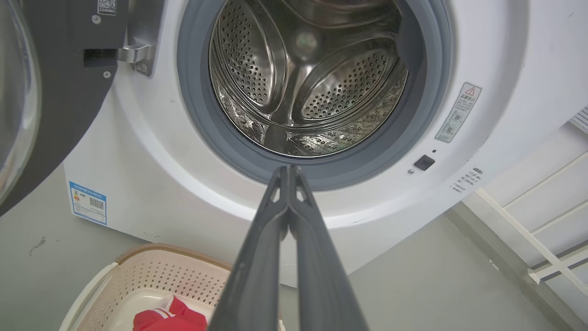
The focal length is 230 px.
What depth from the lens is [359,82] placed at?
0.675m

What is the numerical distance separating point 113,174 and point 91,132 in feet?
0.275

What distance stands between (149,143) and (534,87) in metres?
0.520

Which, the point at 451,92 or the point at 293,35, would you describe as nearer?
the point at 451,92

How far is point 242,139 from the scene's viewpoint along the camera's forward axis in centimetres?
43.3

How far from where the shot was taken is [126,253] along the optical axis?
36.4cm

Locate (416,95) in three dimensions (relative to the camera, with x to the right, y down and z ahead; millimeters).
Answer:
(173, -89, 313)

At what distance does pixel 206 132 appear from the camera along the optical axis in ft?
1.129

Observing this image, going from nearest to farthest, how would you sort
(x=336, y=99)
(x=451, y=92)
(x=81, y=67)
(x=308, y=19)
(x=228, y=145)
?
(x=81, y=67) < (x=451, y=92) < (x=228, y=145) < (x=308, y=19) < (x=336, y=99)

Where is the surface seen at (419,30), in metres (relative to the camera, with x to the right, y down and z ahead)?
(0.147, -0.150, 0.257)

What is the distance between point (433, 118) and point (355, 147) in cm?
13.7

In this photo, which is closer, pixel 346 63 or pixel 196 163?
pixel 196 163

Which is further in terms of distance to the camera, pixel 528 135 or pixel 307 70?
pixel 307 70

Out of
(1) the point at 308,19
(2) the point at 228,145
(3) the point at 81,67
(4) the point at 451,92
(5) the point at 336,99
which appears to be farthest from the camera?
(5) the point at 336,99

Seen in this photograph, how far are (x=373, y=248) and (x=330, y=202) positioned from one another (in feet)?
0.489

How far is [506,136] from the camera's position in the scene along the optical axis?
296mm

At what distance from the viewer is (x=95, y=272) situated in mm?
438

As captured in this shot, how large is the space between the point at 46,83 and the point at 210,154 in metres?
0.208

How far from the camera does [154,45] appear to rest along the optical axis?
27.2 centimetres

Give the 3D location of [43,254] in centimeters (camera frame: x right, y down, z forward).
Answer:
(-48.4, 18.4, 41.8)

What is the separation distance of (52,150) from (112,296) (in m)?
0.292

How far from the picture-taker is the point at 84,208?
450 millimetres

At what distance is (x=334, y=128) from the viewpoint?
2.376 ft
